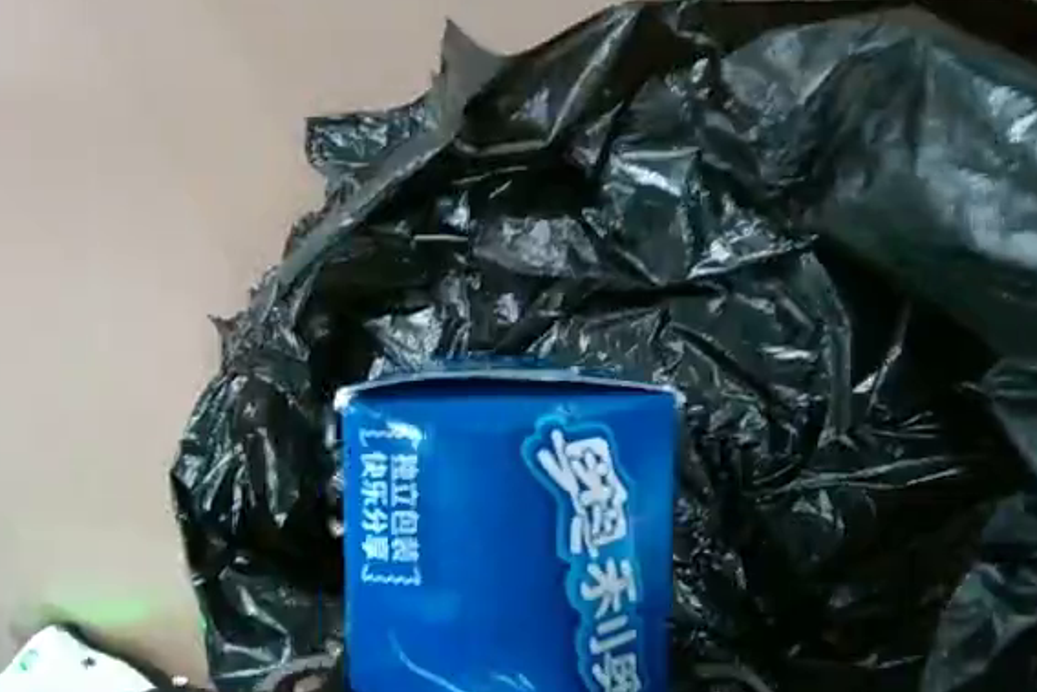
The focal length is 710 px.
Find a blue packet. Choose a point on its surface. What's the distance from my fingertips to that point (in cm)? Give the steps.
Where the fingertips would meet: pixel (521, 621), depth ≈ 15.6 cm
Blue packet: pixel (509, 491), depth ≈ 9.0 cm
Ahead = object depth - fingertip depth = 9.0 - 15.6 = -6.6 cm
Right of the fingertips ≈ 0.2 cm
Down from the fingertips ≈ -3.8 cm
Distance = sqrt(ahead^2 + right^2 + down^2) = sqrt((-6.6)^2 + 0.2^2 + (-3.8)^2) = 7.6 cm
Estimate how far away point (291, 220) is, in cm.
32.4
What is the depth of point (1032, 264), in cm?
15.2
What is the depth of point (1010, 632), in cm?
19.5
